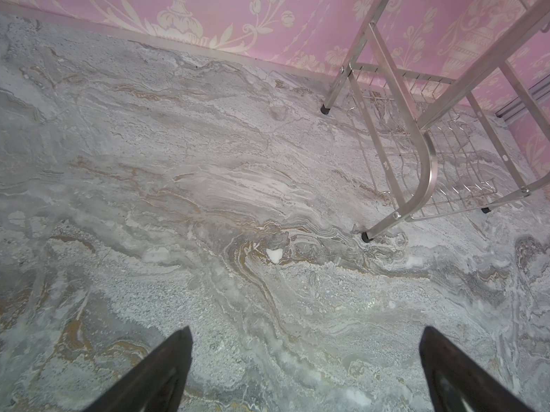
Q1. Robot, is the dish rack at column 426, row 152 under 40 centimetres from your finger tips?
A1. yes

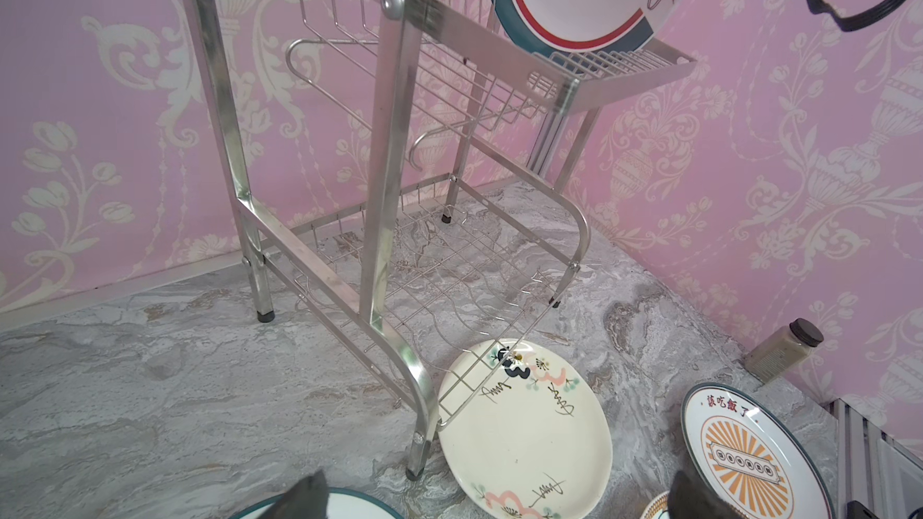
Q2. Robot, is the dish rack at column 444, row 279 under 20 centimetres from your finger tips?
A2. no

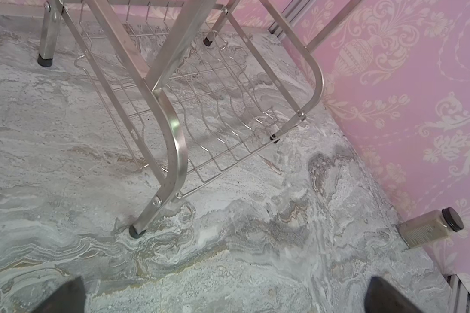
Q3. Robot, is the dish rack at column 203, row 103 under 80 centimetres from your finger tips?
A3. yes

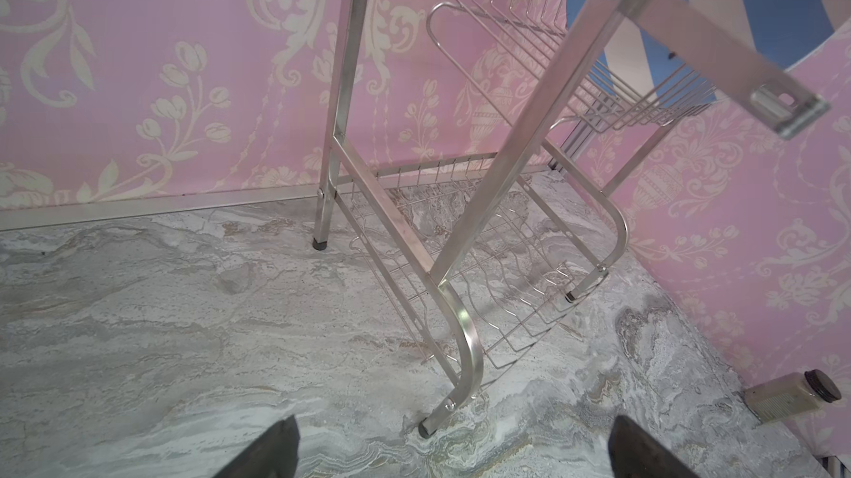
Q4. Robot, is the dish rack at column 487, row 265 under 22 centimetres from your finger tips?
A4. no

